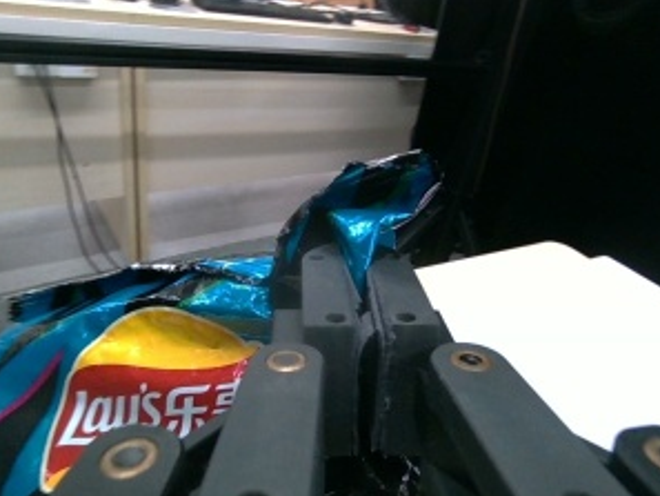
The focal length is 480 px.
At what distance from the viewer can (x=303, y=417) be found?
60 mm

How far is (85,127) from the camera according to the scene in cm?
118.6

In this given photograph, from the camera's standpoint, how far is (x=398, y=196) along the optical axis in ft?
0.40

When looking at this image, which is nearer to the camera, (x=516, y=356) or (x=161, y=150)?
(x=516, y=356)

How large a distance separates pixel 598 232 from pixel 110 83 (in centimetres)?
137.2

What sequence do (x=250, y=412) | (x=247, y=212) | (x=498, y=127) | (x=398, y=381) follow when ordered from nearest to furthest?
(x=250, y=412)
(x=398, y=381)
(x=498, y=127)
(x=247, y=212)

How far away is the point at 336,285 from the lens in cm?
9.4

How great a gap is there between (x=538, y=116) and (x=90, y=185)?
1310mm

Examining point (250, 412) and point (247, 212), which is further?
point (247, 212)

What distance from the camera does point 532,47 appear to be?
1340 mm

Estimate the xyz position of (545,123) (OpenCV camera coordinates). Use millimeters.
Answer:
(637, -369, 1463)

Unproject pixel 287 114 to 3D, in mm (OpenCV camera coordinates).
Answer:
(-138, -429, 1549)

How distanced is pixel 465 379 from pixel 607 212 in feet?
4.90

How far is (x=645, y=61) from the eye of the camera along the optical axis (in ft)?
4.07

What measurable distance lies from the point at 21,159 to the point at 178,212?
0.61 meters

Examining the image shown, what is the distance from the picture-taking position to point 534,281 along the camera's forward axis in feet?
1.73

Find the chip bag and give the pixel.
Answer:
(167, 377)

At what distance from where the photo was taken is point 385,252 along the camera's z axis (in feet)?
0.36
